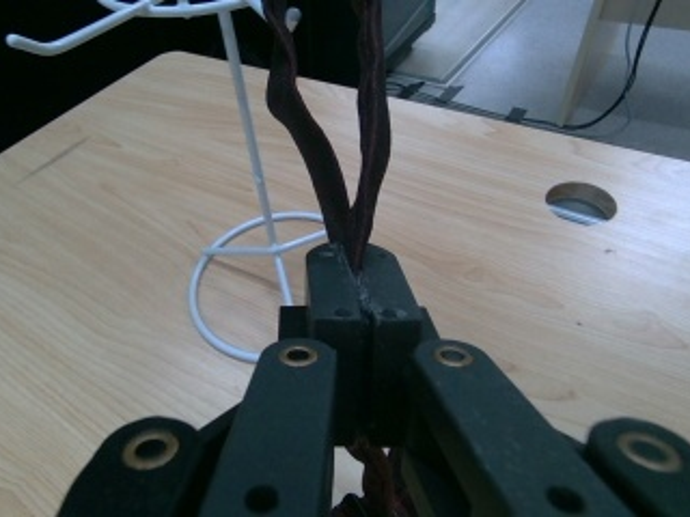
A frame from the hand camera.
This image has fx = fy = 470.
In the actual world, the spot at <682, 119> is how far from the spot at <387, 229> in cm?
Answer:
~156.4 cm
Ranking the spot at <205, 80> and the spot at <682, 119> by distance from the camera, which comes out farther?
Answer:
The spot at <682, 119>, it's more distant.
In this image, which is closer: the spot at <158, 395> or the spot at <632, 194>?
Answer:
The spot at <158, 395>, I think.
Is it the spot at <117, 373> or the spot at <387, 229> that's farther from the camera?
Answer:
The spot at <387, 229> is further away.
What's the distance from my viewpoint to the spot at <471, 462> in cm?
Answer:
It's about 5.6 cm away.
